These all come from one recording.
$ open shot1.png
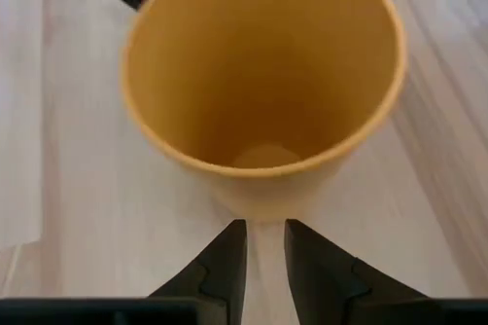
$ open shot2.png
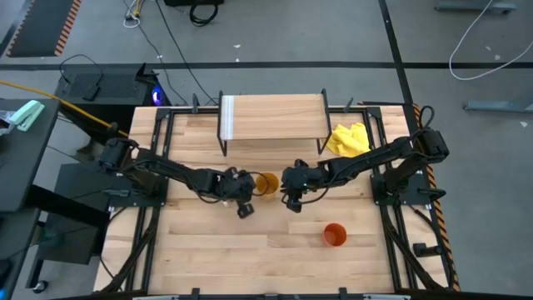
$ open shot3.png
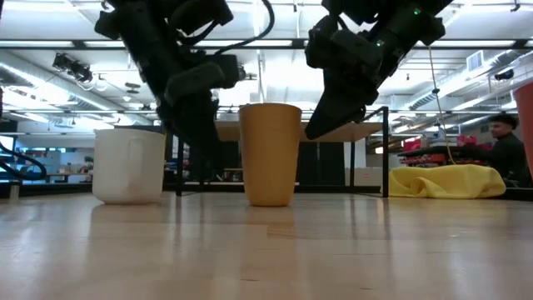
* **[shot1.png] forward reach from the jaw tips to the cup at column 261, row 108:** 7.6 centimetres
